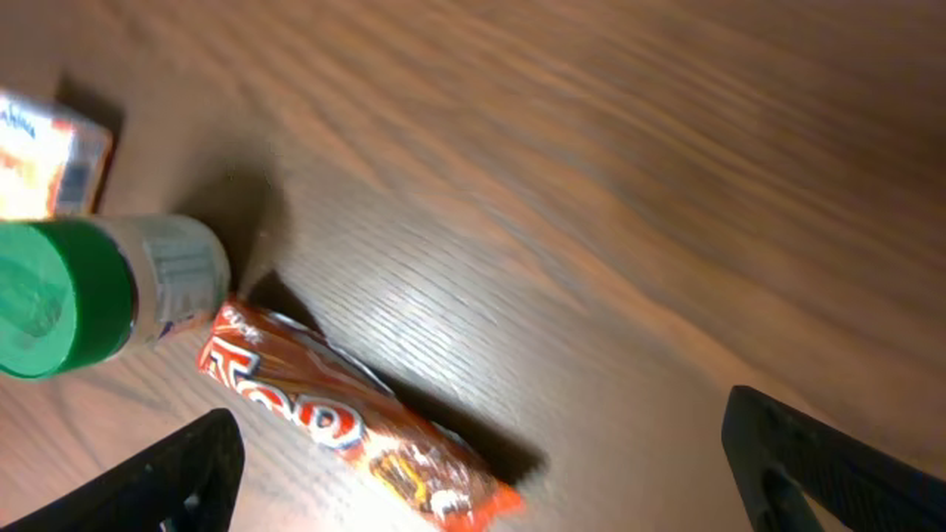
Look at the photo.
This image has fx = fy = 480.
> Turned upside down, would this picture show the bottle at (x=116, y=281) on the gripper's right?
yes
> If the photo were rotated 180 degrees, which side would the green cap at (x=67, y=285) end up on, right or left?
right
> Which half of a non-mirrored copy of this photo contains the green cap at (x=67, y=285), left or right?
left
